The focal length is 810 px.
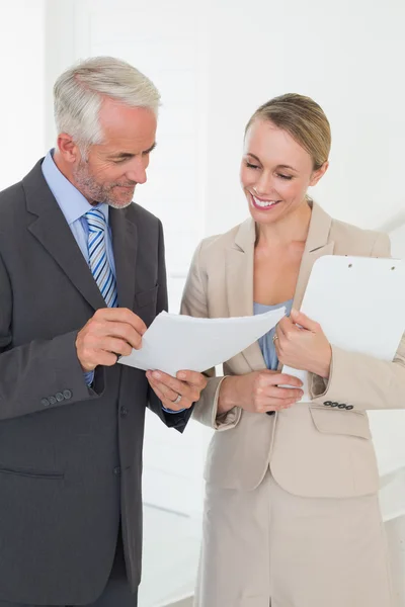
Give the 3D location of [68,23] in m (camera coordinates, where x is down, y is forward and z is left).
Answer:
(-1.55, 4.48, 0.74)

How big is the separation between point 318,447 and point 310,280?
42 centimetres

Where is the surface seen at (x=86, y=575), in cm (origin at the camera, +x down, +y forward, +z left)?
(60, 179, 26)

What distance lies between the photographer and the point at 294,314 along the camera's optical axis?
174cm

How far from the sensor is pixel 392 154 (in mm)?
3436

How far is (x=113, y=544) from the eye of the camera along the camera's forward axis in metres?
1.84

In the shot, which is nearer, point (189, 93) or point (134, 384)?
point (134, 384)

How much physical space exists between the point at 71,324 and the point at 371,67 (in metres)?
2.25

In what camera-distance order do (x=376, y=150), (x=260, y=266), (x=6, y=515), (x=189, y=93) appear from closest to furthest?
(x=6, y=515), (x=260, y=266), (x=376, y=150), (x=189, y=93)

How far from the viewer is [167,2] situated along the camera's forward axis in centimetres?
427

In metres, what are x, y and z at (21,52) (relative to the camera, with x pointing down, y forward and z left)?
(-1.34, 4.30, 0.96)

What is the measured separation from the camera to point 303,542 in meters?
1.88

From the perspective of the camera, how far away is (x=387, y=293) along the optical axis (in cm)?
174

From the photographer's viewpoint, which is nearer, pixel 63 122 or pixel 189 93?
pixel 63 122

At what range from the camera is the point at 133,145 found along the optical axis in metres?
1.79

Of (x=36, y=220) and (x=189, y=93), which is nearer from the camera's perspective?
(x=36, y=220)

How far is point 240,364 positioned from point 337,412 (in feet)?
0.86

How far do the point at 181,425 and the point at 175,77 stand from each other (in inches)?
107

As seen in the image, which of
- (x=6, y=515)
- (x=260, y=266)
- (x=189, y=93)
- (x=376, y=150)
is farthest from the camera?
(x=189, y=93)

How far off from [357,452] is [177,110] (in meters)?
2.76

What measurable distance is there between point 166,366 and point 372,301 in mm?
467

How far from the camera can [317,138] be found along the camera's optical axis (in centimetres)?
195

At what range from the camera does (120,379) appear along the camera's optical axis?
1865mm
